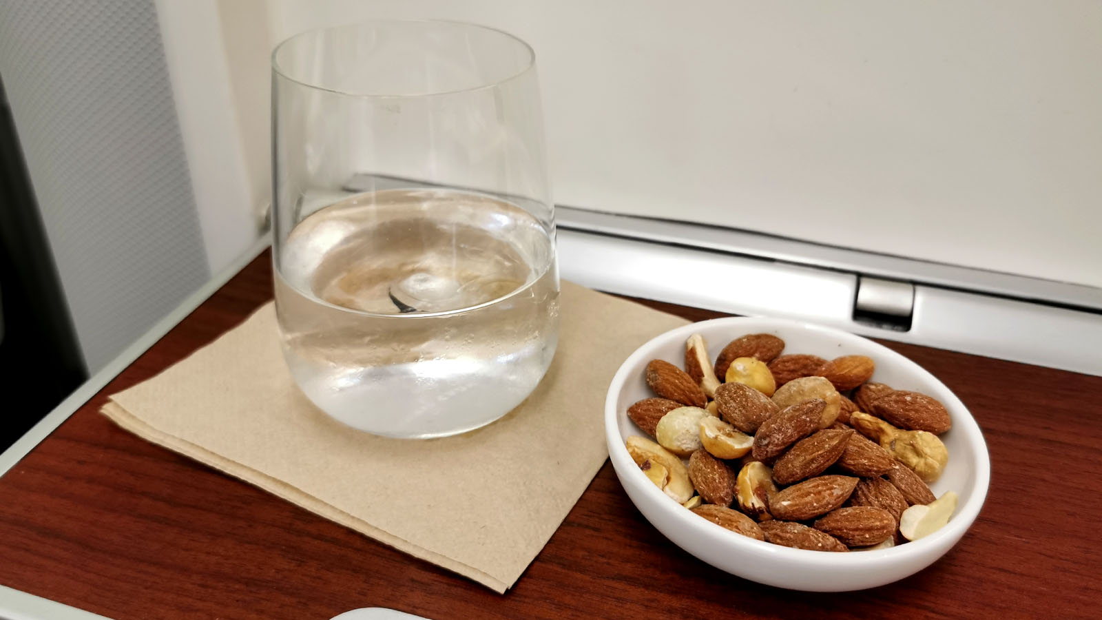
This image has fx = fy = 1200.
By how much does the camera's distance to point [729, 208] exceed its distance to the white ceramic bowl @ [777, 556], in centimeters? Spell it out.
Fifteen centimetres.
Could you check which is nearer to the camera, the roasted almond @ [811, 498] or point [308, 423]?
The roasted almond @ [811, 498].
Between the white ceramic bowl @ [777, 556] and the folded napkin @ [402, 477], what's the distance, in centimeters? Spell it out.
Ten centimetres.
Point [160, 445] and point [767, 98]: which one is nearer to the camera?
Point [160, 445].
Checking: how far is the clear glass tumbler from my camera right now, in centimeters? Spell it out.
Thirty-four centimetres.
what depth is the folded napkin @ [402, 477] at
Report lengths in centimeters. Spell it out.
Thirty-two centimetres.
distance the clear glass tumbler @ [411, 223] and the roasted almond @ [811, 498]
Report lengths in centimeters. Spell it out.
Thirteen centimetres.
